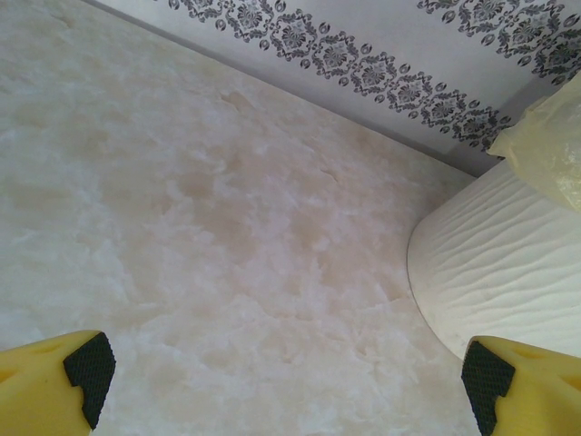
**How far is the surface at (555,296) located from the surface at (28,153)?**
19.0 inches

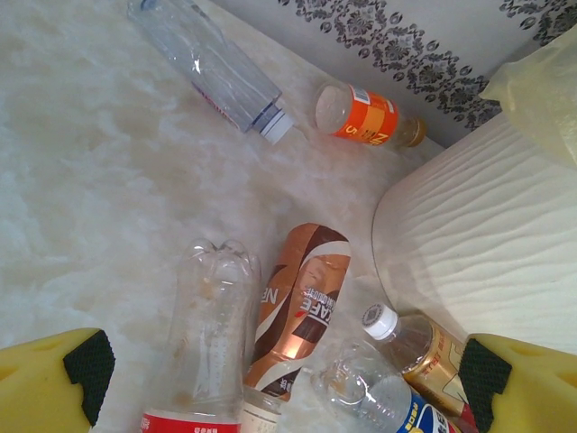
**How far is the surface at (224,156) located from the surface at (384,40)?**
10.1 inches

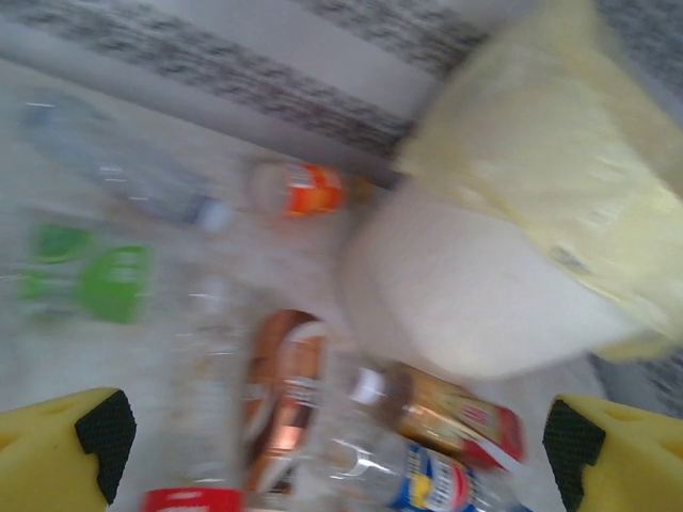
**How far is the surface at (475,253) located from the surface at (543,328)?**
3.0 inches

